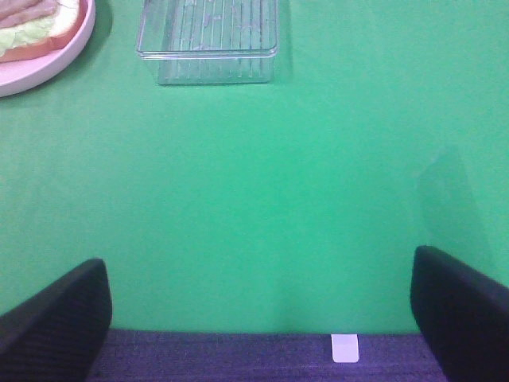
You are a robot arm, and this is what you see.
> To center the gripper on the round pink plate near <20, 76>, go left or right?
left
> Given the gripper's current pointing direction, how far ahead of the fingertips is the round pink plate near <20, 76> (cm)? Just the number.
29.8
